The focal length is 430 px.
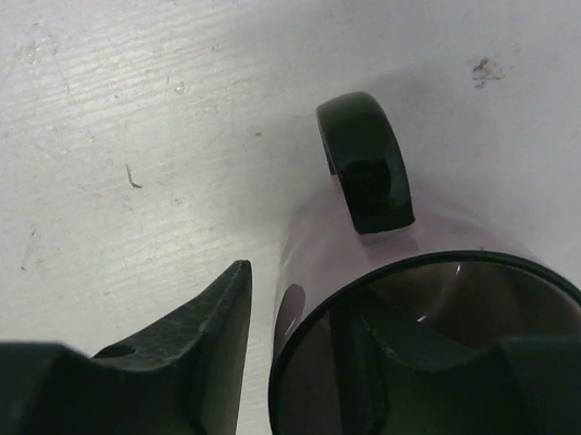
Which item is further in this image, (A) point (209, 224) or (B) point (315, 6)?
(A) point (209, 224)

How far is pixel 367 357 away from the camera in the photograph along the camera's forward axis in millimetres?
69

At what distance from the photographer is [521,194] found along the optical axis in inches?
7.08

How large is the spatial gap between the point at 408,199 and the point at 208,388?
59 mm

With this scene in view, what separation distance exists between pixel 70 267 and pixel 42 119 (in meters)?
0.063

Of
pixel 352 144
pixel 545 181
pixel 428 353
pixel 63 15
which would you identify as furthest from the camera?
pixel 545 181

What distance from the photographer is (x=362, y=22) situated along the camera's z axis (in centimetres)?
15.5

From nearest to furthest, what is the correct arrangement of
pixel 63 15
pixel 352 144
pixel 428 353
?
pixel 428 353 < pixel 352 144 < pixel 63 15

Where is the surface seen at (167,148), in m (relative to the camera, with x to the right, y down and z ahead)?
(-0.048, -0.027, 0.170)

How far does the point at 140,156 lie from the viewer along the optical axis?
0.171 metres

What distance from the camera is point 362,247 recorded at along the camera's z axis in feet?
0.346

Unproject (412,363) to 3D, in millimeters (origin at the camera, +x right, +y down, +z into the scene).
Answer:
(18, 22, 63)

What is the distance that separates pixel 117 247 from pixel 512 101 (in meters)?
0.172

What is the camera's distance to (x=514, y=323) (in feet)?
0.471

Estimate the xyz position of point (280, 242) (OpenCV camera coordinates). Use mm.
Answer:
(-4, 11, 185)

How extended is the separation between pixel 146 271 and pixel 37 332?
62mm

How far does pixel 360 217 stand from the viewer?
10.1cm

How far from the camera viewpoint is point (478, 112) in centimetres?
16.7

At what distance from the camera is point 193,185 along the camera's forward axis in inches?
6.91

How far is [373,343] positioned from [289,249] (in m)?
0.091

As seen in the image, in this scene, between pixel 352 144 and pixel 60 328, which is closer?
pixel 352 144

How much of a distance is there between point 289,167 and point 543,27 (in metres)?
0.108

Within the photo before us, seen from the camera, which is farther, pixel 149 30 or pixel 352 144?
pixel 149 30
